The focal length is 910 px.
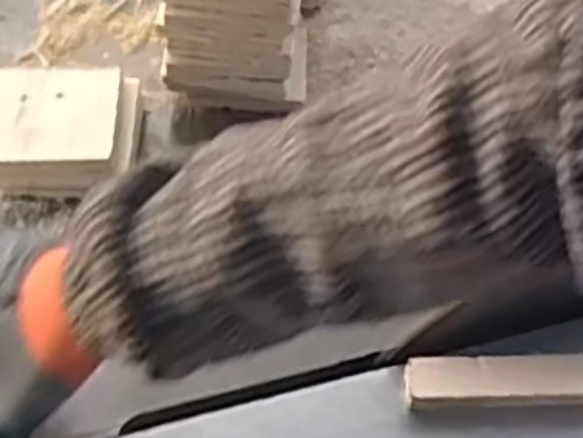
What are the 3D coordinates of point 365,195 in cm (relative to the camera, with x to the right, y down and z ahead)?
(3.0, -0.9, 36.8)

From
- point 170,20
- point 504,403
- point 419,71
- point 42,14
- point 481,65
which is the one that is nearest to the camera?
point 481,65

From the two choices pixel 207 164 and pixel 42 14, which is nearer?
pixel 207 164

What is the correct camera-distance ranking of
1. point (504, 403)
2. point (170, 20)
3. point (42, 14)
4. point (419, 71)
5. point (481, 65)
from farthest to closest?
point (42, 14) > point (170, 20) > point (504, 403) > point (419, 71) > point (481, 65)

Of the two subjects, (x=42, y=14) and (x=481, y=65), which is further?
(x=42, y=14)

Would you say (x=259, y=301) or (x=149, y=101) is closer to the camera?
(x=259, y=301)

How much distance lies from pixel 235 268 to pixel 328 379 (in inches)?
7.62

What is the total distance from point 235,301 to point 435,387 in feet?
0.626

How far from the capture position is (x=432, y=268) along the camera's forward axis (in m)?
0.366

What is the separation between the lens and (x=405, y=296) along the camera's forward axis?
1.273 ft

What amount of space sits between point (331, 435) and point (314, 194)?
21.4 cm

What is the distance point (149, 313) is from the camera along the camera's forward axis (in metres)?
0.394

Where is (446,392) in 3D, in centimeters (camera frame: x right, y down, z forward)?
(9.2, 10.3, 53.5)

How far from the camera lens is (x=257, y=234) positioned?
1.259 ft

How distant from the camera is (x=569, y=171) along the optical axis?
0.330 metres

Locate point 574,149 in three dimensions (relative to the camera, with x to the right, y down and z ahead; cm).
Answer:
(10.3, -2.5, 32.7)

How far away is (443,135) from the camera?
1.156 ft

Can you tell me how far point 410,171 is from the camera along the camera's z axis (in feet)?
1.174

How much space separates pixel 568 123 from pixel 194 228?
6.32 inches

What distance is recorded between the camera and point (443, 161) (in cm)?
35.2

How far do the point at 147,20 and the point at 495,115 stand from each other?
1.470 feet

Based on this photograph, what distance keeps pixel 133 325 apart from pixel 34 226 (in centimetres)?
25.6

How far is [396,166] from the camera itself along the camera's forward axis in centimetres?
36.1
